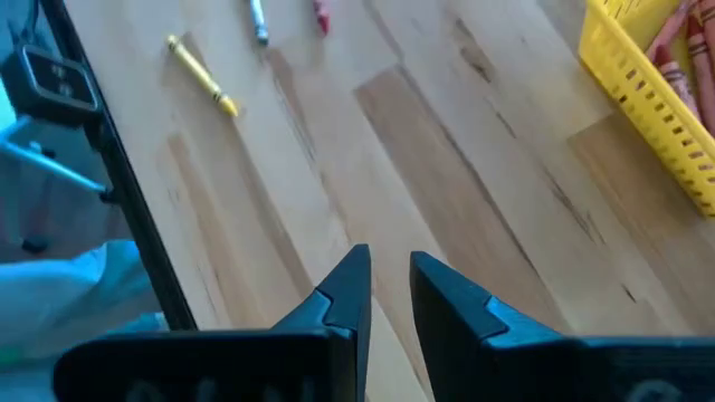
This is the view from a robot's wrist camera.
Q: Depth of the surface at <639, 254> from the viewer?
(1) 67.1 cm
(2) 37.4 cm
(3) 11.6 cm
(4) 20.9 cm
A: (4) 20.9 cm
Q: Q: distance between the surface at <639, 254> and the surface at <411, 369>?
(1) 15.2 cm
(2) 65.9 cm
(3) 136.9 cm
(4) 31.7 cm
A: (1) 15.2 cm
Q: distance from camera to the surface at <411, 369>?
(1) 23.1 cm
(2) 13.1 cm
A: (1) 23.1 cm
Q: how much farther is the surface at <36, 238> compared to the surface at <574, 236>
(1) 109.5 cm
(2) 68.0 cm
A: (1) 109.5 cm
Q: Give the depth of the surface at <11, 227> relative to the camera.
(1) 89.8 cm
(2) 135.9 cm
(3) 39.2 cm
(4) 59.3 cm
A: (2) 135.9 cm
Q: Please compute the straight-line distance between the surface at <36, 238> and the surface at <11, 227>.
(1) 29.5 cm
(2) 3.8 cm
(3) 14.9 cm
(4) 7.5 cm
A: (3) 14.9 cm
